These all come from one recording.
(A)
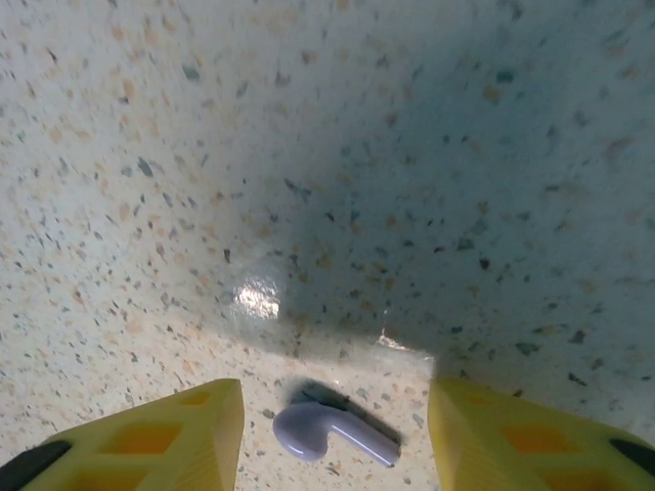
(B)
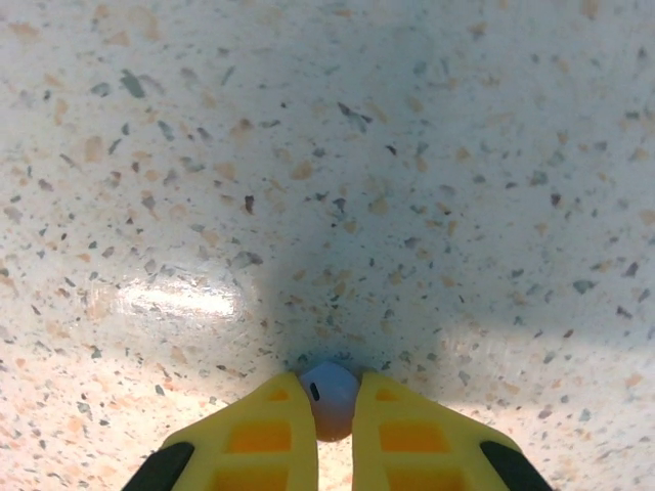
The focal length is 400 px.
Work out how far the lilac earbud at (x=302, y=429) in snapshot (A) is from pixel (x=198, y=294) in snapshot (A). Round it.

4 centimetres.

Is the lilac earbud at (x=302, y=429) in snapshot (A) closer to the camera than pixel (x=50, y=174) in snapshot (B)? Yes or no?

No.

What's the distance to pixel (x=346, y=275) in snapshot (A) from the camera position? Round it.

9 centimetres.

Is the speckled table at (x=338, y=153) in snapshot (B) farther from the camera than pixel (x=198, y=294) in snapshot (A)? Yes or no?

No.

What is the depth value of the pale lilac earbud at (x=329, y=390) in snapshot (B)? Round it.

9 centimetres.

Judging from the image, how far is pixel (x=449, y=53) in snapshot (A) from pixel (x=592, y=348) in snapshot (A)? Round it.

6 centimetres.

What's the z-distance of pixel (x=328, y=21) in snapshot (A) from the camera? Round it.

7 centimetres.

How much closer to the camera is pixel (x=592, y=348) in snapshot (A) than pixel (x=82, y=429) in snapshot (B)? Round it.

2 centimetres.

